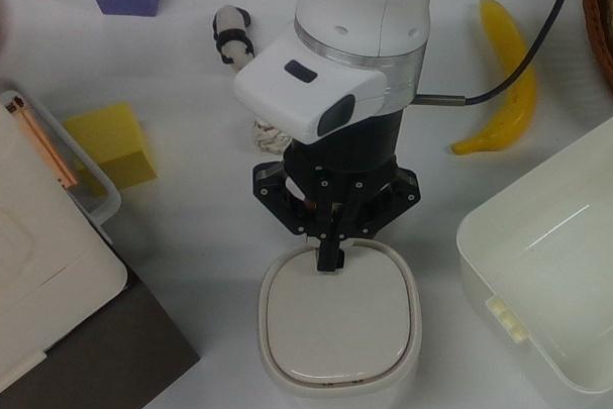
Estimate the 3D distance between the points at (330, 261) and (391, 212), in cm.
7.3
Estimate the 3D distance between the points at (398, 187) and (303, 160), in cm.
7.9
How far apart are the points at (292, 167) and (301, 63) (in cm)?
9.7
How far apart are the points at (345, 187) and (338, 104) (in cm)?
12.7
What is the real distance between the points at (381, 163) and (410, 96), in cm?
5.6
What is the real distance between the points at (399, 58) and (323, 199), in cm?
14.8
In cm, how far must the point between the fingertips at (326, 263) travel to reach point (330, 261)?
1.2
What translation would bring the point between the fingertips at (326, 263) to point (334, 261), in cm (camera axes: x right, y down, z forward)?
0.8, -0.3, -1.6
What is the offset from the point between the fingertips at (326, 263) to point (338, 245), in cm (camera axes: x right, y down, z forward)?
1.3, -1.5, -2.8
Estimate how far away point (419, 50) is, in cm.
57.4
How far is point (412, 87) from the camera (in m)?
0.594
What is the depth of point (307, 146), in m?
0.618
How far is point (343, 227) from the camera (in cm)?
69.3
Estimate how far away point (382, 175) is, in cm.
66.2
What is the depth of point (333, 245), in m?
0.709
